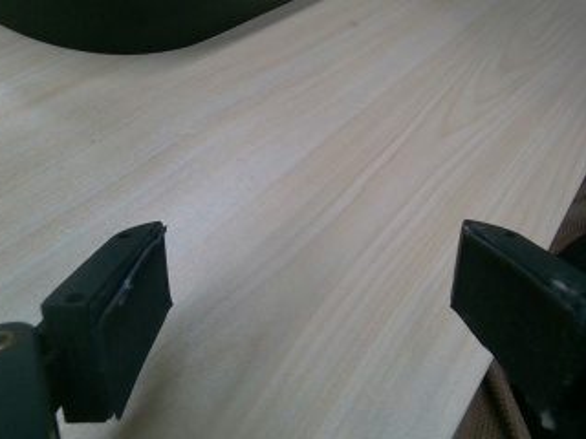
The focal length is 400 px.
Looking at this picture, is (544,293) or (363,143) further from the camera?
(363,143)

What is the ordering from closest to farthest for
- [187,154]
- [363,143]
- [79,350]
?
1. [79,350]
2. [187,154]
3. [363,143]

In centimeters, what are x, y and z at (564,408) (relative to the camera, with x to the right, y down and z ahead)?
(4.6, 3.2, 6.9)

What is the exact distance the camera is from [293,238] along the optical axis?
0.498ft

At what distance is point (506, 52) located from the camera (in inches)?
10.19

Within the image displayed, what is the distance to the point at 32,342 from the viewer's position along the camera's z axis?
0.058m

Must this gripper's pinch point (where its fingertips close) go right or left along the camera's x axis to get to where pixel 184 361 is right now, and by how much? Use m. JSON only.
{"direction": "left", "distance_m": 0.037}

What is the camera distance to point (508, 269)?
3.11 inches

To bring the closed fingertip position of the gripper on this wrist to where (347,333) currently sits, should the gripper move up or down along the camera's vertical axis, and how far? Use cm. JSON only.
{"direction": "down", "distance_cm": 3.3}

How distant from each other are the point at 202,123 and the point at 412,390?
129 mm

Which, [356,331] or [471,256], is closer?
[471,256]

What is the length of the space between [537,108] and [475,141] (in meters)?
0.064

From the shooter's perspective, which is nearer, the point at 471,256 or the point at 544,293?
the point at 544,293

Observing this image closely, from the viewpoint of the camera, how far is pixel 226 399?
0.119 meters

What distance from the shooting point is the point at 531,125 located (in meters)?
0.230

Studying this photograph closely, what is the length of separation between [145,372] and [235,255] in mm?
48

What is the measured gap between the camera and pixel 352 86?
0.659 ft

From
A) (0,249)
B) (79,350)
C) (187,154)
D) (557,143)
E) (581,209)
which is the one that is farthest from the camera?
(581,209)

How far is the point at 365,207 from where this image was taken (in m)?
0.168

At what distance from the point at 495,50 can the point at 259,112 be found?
6.86 inches

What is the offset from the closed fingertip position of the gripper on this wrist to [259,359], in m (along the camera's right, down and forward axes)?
(-0.015, 0.038, 0.014)

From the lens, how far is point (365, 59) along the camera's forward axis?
0.214m

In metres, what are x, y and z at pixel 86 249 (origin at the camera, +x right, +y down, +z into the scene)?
(-0.068, 0.010, 0.127)

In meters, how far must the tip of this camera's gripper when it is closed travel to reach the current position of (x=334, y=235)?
0.046

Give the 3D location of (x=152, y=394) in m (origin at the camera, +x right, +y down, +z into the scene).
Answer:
(-0.041, 0.051, 0.114)

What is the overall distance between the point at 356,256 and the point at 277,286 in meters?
0.035

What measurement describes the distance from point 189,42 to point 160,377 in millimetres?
143
